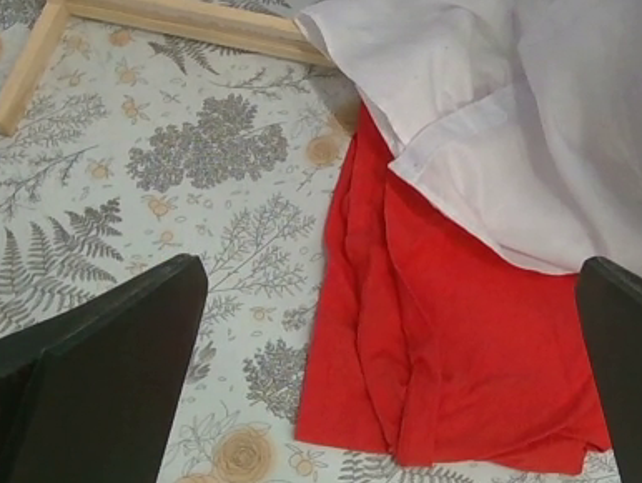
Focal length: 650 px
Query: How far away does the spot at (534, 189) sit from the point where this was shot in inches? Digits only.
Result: 20.0
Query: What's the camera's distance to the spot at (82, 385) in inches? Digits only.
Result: 3.9
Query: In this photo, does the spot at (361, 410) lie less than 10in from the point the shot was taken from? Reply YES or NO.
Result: NO
